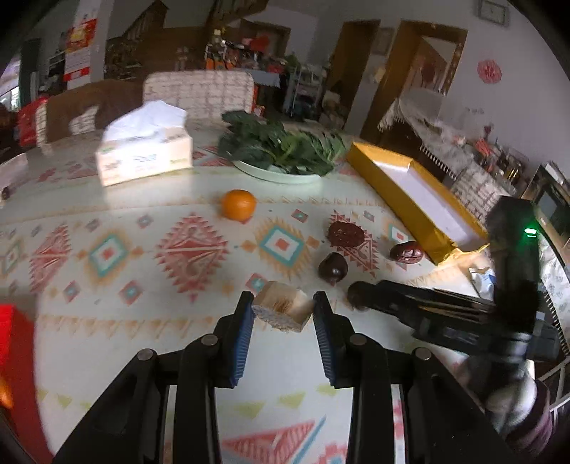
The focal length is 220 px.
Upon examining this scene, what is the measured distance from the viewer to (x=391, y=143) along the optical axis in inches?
57.76

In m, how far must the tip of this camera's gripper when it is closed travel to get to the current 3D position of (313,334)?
0.057

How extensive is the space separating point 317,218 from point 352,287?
4.49 inches

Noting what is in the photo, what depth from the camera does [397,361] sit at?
0.217 ft

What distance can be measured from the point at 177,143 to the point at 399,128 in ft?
5.503

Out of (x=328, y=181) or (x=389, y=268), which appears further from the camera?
(x=328, y=181)

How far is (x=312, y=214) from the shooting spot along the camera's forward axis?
10.75 inches

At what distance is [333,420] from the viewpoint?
0.115 m

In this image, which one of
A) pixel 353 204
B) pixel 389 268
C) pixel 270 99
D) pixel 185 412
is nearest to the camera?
pixel 185 412

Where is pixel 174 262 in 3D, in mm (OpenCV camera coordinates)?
(-98, 19, 179)

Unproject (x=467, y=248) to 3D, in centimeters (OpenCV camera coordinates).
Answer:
(36.9, 1.6, 32.6)

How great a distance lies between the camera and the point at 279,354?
14.6 cm

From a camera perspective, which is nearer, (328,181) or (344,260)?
(344,260)

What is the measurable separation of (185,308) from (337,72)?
3857 mm

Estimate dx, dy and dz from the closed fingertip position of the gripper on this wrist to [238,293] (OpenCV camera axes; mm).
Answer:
(-37, 9, 44)

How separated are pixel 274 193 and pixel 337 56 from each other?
3.757 meters

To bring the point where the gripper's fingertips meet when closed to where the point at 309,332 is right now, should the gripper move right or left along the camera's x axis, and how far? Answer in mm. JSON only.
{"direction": "right", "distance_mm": 21}

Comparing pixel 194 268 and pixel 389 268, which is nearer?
pixel 194 268

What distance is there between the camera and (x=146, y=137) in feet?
0.745

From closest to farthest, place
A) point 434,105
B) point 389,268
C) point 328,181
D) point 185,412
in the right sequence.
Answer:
1. point 185,412
2. point 389,268
3. point 328,181
4. point 434,105

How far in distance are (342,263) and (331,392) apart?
0.371 ft

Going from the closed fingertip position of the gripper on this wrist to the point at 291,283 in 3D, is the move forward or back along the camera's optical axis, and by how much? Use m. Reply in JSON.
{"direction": "forward", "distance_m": 0.063}

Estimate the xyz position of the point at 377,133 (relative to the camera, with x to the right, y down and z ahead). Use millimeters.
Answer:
(1082, -1242, 2164)

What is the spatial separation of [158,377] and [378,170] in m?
0.402

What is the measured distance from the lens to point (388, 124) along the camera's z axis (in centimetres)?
144.3

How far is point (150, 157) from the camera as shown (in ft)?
0.769

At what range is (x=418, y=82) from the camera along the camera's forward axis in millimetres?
1816
